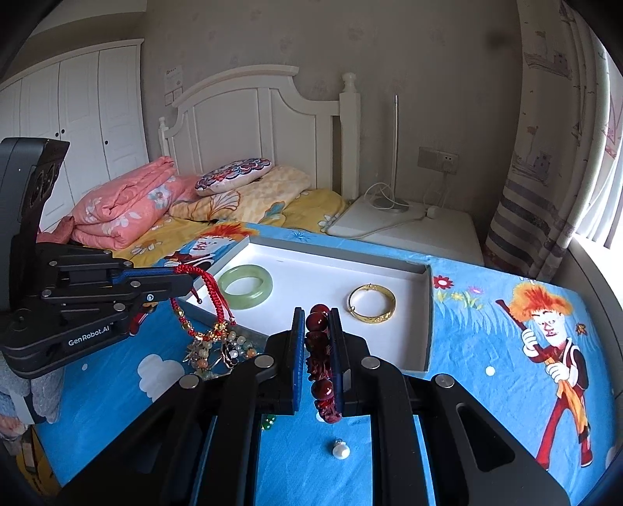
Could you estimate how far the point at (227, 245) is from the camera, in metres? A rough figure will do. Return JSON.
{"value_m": 0.43}

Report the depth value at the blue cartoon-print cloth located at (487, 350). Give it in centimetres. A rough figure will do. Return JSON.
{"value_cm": 21}

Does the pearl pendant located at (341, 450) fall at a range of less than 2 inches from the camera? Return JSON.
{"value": false}

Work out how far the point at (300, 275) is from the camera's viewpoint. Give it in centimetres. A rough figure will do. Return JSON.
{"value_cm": 34}

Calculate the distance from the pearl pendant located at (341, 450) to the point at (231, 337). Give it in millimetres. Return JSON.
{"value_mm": 153}

